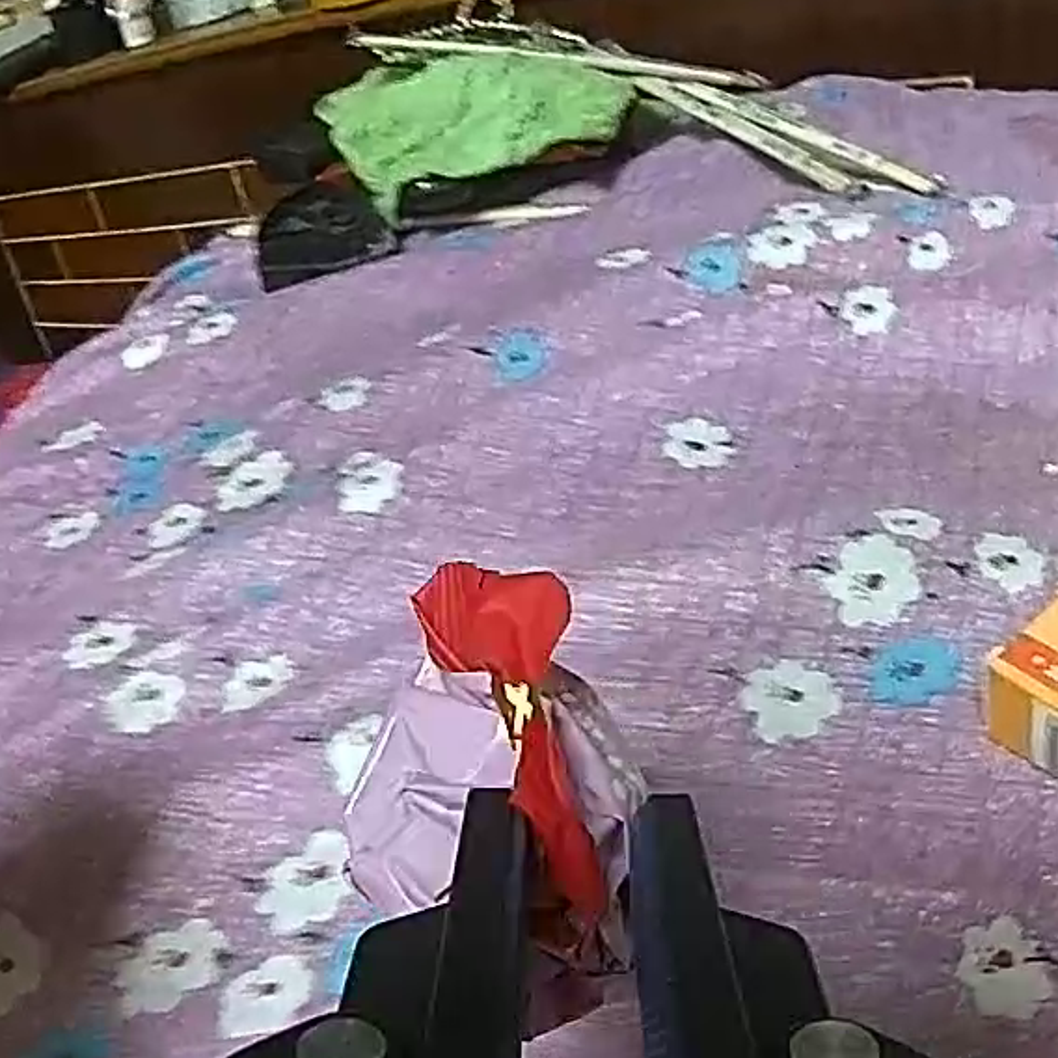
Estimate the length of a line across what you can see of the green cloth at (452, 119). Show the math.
Actual size ~ 13.2 cm
Opposite edges: (343, 159), (592, 69)
Apparent size = sqrt((592 - 343)**2 + (159 - 69)**2) = 265 px
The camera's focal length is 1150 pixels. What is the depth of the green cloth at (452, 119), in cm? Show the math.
Distance = focal length * actual size / apparent size = 1150 * 13.2 / 265 = 57.3 cm
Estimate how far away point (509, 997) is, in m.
0.086
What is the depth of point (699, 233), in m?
0.478
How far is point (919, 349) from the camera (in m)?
0.362
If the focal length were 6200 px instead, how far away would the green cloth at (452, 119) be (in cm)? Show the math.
Distance = focal length * actual size / apparent size = 6200 * 13.2 / 265 = 308.8 cm
